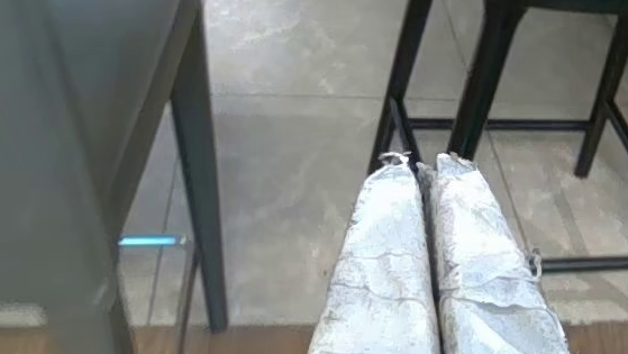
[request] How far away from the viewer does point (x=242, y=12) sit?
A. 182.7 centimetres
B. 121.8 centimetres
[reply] A. 182.7 centimetres
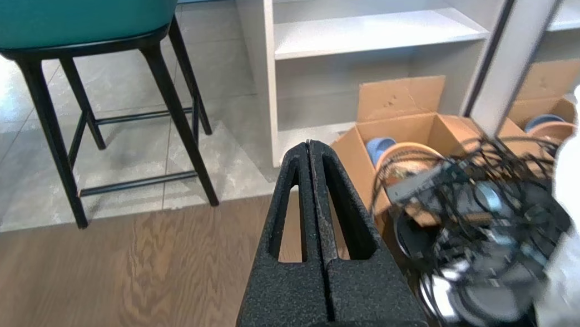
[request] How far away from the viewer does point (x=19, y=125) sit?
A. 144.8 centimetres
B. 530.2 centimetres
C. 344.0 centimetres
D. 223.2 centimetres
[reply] A. 144.8 centimetres
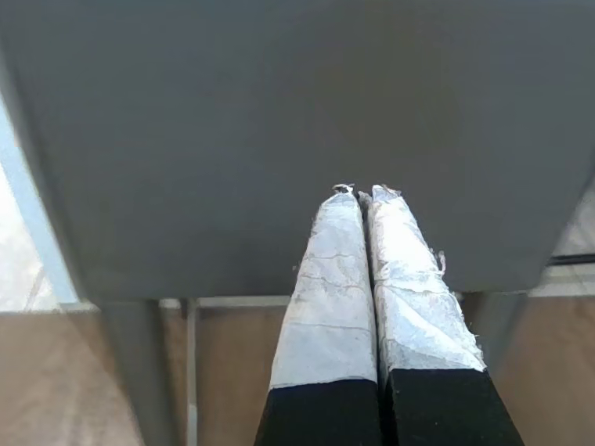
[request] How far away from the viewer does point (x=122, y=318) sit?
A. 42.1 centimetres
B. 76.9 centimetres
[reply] A. 42.1 centimetres
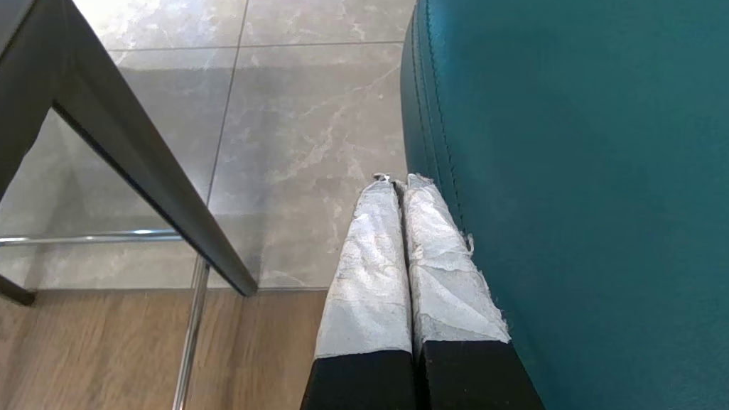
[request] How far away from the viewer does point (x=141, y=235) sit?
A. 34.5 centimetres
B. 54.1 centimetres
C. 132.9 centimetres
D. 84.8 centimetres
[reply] D. 84.8 centimetres
